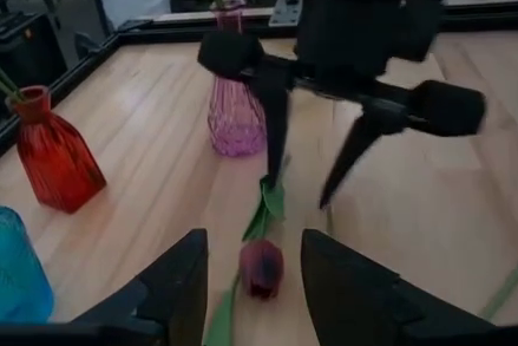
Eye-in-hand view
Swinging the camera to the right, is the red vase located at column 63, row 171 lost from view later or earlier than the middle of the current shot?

Earlier

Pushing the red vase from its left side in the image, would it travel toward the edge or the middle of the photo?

The middle

